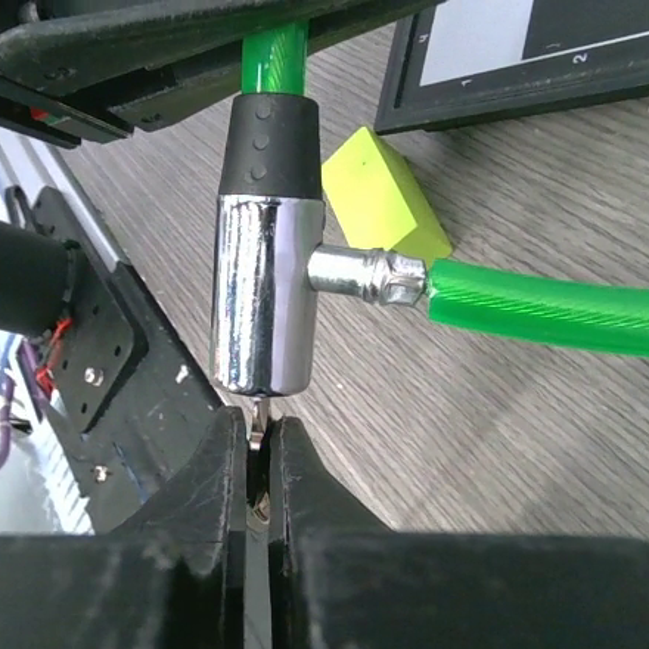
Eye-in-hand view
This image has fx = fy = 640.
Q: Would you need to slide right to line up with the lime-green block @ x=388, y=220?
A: yes
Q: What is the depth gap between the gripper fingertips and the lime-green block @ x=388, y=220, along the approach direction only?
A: 8.3 cm
